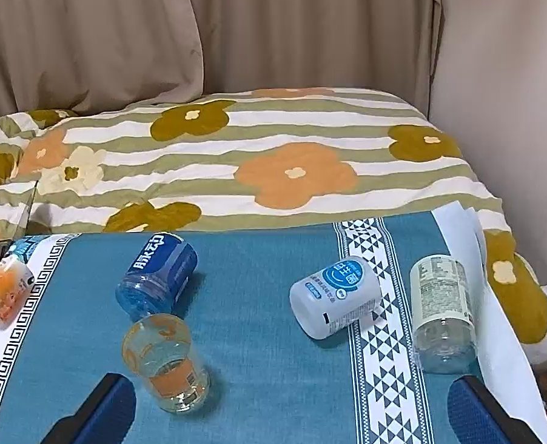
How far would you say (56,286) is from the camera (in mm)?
435

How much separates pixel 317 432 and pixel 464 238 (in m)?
0.293

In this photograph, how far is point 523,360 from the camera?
25.3cm

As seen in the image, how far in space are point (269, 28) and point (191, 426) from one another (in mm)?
1372

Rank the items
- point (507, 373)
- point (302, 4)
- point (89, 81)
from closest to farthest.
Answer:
point (507, 373) < point (302, 4) < point (89, 81)

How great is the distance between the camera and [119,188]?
942mm

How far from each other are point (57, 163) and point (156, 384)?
1.073 meters

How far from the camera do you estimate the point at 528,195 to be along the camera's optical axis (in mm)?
819

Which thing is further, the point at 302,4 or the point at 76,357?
the point at 302,4

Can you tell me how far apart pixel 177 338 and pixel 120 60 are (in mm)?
1344

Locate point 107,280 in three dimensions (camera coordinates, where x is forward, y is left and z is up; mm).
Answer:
(438, 211, -69)

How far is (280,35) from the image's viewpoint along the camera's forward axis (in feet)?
4.314

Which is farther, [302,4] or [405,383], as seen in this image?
[302,4]

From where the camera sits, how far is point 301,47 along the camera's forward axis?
1348 mm

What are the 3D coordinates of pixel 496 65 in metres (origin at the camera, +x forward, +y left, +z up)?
(0.889, -0.640, 0.488)

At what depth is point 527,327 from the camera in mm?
494

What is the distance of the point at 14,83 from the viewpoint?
4.102 ft

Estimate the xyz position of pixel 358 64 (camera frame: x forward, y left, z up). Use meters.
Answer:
(1.392, -0.333, 0.646)

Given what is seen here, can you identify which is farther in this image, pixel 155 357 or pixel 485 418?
pixel 155 357

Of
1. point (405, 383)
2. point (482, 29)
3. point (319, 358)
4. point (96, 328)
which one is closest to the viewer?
point (405, 383)

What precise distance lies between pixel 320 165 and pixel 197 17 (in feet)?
2.582

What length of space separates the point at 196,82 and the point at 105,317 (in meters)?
1.073

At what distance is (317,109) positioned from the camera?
116.0cm
